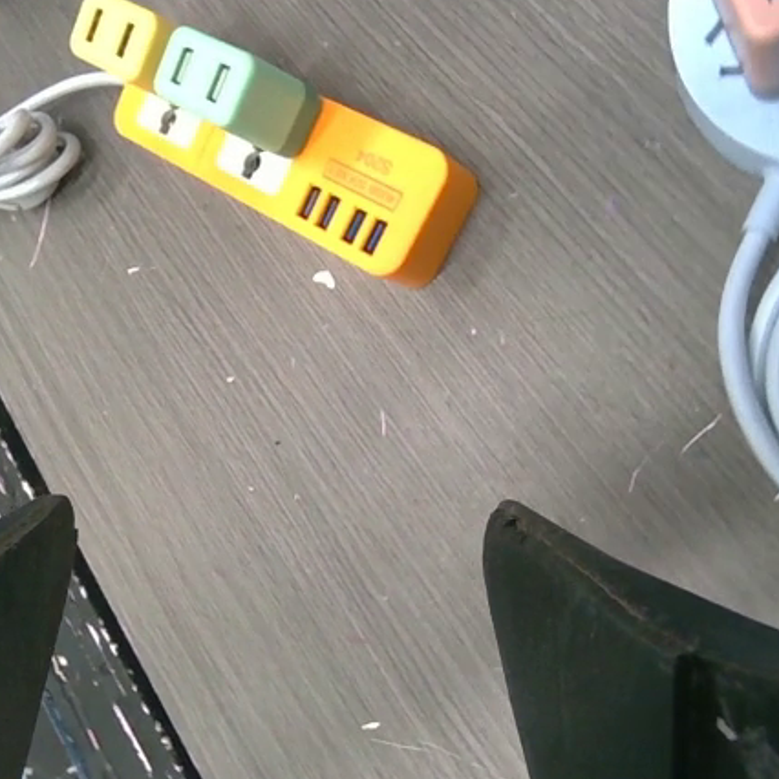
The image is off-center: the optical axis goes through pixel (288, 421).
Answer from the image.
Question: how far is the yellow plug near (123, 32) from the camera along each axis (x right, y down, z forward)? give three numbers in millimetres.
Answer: (-59, -140, 284)

